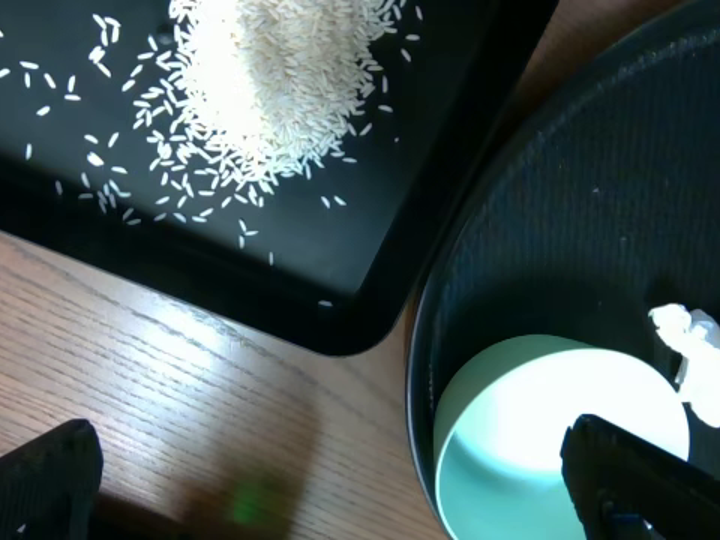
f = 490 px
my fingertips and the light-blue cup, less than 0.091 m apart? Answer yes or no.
No

